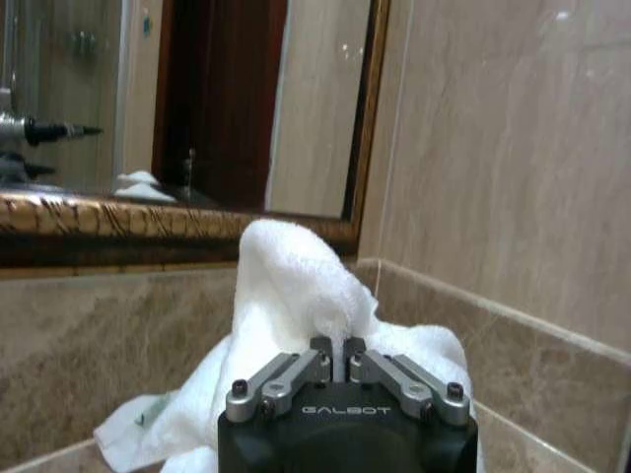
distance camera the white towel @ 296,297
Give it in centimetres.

~20.1 centimetres

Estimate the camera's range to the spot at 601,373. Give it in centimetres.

~40.0 centimetres

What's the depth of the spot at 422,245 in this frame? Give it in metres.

~0.579 metres

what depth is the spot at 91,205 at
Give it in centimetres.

~26.3 centimetres

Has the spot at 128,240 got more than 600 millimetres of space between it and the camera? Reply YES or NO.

NO

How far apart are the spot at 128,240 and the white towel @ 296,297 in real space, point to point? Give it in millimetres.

~185 millimetres

